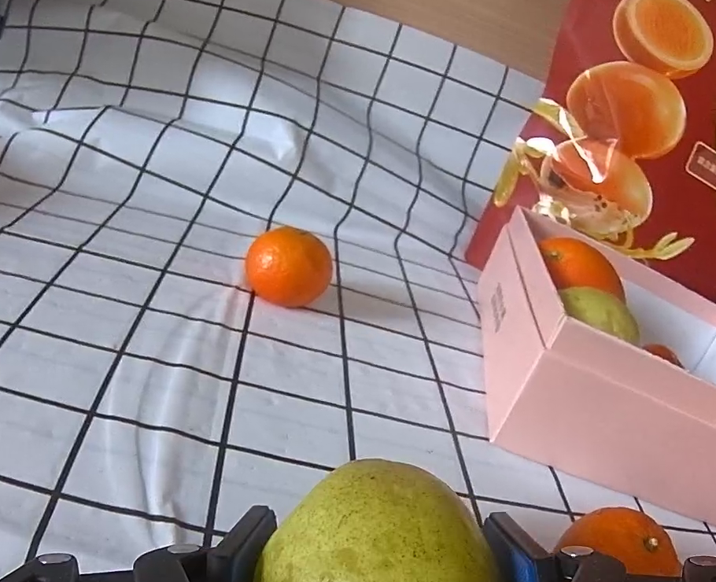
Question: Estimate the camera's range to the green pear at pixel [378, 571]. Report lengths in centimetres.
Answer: Around 9.3 cm.

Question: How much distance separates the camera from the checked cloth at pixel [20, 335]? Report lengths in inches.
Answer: Depth: 8.0 in.

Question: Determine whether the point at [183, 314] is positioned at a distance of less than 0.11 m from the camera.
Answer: no

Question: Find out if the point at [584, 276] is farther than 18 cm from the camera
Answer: yes

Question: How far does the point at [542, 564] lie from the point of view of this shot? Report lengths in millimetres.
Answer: The point at [542, 564] sits about 100 mm away.

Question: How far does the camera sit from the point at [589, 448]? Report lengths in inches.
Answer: 9.3 in, roughly.

